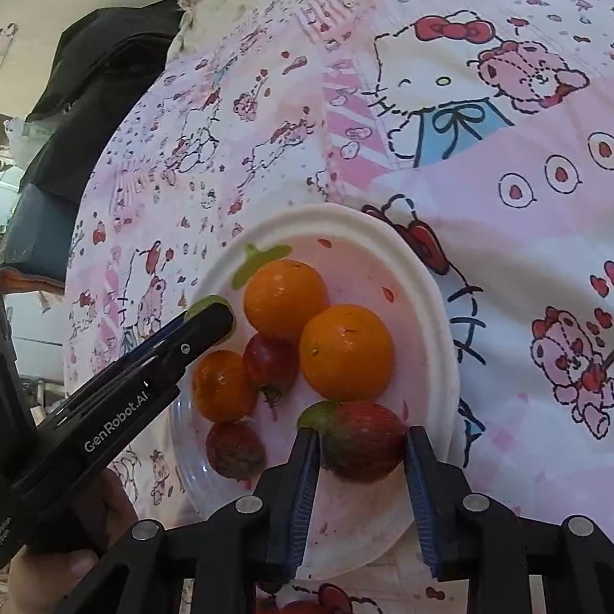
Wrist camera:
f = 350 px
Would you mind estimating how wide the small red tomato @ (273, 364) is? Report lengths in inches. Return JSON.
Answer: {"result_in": 1.3}
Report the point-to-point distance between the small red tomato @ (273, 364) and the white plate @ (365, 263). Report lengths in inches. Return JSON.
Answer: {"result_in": 2.7}
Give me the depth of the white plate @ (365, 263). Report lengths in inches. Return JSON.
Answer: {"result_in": 6.6}
